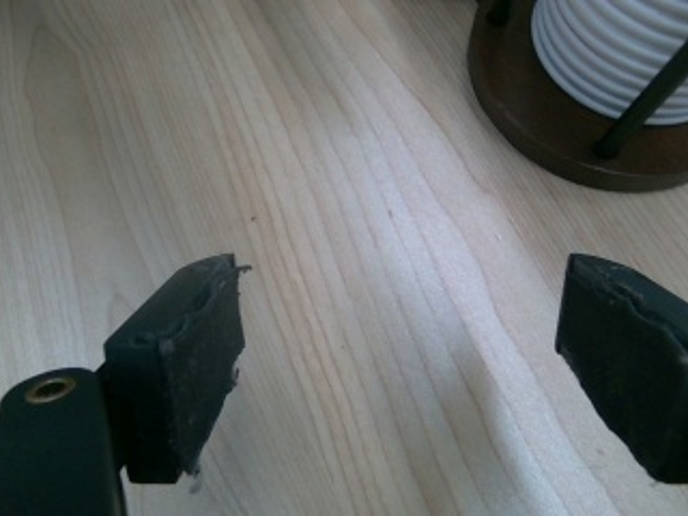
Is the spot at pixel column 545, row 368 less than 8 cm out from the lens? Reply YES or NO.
NO.

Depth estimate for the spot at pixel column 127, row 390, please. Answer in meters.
Approx. 0.065 m.

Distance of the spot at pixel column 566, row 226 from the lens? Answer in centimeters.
Approx. 15.4 cm.

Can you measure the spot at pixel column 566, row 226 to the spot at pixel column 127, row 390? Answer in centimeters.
Approx. 14.0 cm.

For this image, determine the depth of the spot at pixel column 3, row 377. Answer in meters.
Approx. 0.150 m.

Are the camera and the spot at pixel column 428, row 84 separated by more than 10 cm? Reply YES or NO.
YES.

